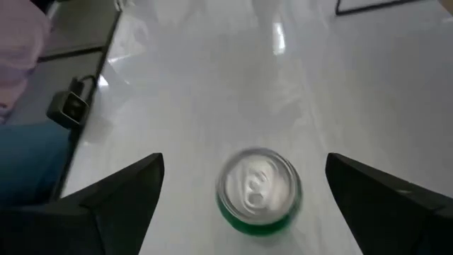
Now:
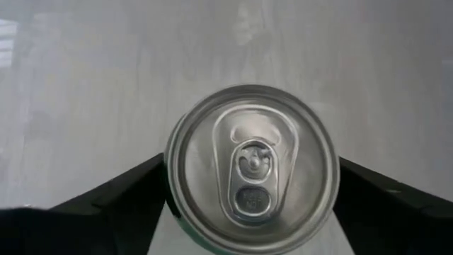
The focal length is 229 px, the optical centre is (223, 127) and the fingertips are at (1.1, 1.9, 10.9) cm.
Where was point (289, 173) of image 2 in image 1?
[273, 188]
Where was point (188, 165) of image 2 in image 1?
[227, 184]
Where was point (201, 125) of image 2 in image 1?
[234, 166]
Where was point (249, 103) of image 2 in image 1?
[257, 156]
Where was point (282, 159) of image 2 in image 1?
[270, 181]
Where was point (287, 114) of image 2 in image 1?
[274, 161]
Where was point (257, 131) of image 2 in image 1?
[259, 168]
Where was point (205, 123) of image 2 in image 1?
[236, 165]
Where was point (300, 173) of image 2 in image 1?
[279, 188]
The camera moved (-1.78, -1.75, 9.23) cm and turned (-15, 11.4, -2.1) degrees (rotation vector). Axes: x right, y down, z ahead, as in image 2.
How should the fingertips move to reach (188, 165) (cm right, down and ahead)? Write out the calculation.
Match in image 1: (227, 184)
Lens distortion: small
With the camera's turn undone = (227, 184) rotated by (15, -11.4, 2.1) degrees = (180, 122)
Disparity in y = 122 - 165 = -43 px
Pixels from centre = 122 - 127 = -5 px
Depth = (focal length * move down - pixels from centre * move ahead) / disparity = (229 * (-1.75) - (-5) * 9.23) / (-43) = (-400.75 - (-46.15)) / (-43) = -354.6 / (-43) = 8.2 cm
Right of the camera = (x - centre x) * depth / focal length = (188 - 223) * 8.2 / 229 = -1.3 cm
Down from the camera = (y - centre y) * depth / focal length = (165 - 127) * 8.2 / 229 = 1.4 cm
Offset = (right, down, depth) - fingertips = (-1.3, 1.4, 8.2) - (1.1, 1.9, 10.9) = (-2.4, -0.5, -2.7) cm
If I closed now, would that point be between the fingertips? maybe
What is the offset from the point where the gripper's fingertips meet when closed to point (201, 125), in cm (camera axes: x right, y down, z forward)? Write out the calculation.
Match in image 1: (234, 166)
Lens distortion: small
With the camera's turn undone = (234, 166) rotated by (15, -11.4, 2.1) degrees = (188, 105)
Disparity in y = 105 - 125 = -20 px
Pixels from centre = 105 - 127 = -22 px
Depth = (focal length * move down - pixels from centre * move ahead) / disparity = (229 * (-1.75) - (-22) * 9.23) / (-20) = (-400.75 - (-203.06)) / (-20) = -197.69 / (-20) = 9.9 cm
Right of the camera = (x - centre x) * depth / focal length = (201 - 223) * 9.9 / 229 = -1.0 cm
Down from the camera = (y - centre y) * depth / focal length = (125 - 127) * 9.9 / 229 = -0.1 cm
Offset = (right, down, depth) - fingertips = (-1.0, -0.1, 9.9) - (1.1, 1.9, 10.9) = (-2.1, -2.0, -1.0) cm
If I closed now, would that point be between the fingertips? no
